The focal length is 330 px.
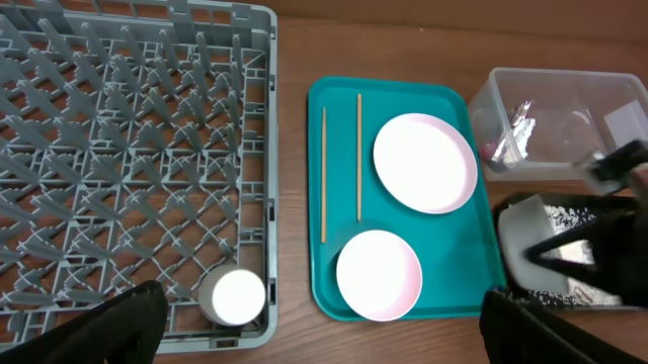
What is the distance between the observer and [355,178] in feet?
1.77

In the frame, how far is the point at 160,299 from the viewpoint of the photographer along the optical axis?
0.304ft

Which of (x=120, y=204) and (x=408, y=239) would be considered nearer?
(x=120, y=204)

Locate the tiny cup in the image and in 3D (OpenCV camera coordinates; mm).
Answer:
(235, 296), at (-95, 120, 347)

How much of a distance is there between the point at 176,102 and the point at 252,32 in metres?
0.17

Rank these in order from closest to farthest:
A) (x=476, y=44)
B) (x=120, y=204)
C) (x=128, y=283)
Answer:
(x=128, y=283)
(x=120, y=204)
(x=476, y=44)

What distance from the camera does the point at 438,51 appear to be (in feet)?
2.25

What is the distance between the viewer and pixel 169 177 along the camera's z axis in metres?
0.47

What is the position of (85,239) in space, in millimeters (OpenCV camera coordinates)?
(-304, 72, 414)

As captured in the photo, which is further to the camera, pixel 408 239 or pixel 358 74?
pixel 358 74

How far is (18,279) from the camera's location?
15.25 inches

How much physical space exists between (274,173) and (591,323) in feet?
1.81

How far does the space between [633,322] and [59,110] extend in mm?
963

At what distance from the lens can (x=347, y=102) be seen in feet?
1.94

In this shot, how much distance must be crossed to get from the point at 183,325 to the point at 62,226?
0.21m

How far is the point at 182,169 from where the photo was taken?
1.598 feet

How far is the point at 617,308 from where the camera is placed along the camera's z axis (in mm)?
526

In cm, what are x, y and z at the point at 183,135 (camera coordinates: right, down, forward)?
(-21.5, -7.1, 49.8)
